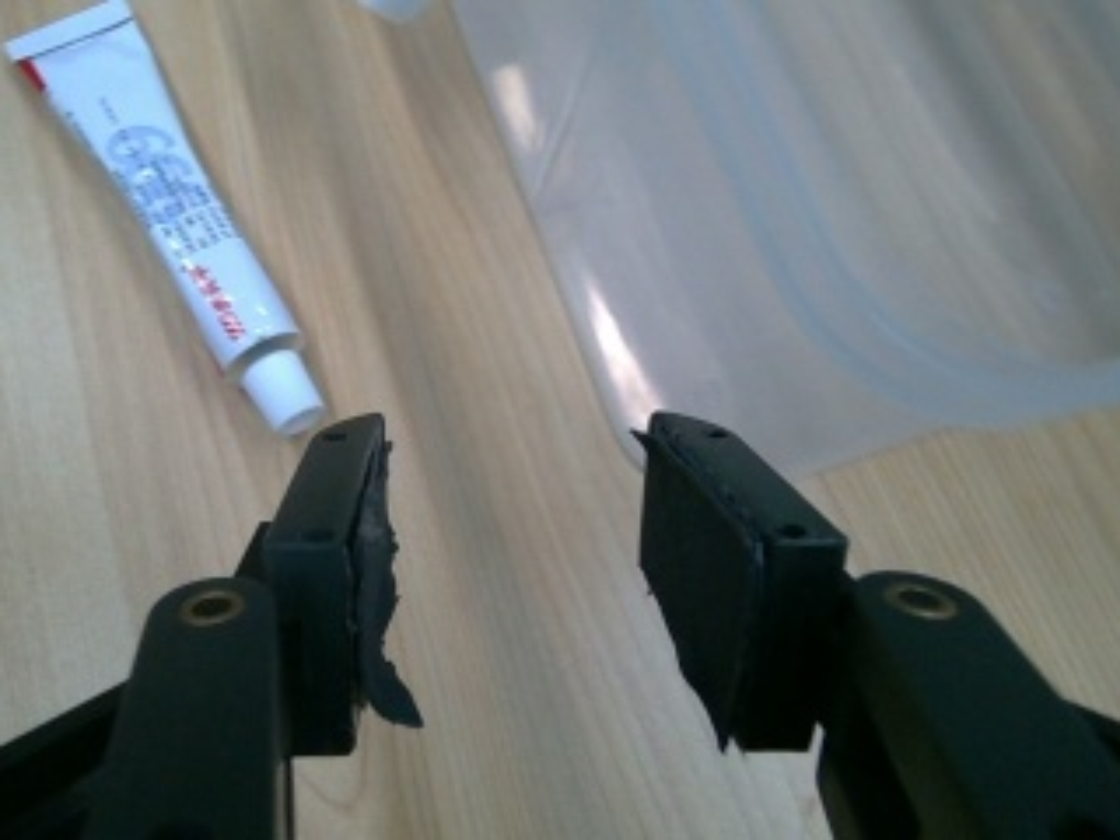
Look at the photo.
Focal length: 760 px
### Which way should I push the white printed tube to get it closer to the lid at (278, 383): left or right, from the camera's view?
right

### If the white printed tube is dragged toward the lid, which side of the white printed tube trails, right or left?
left

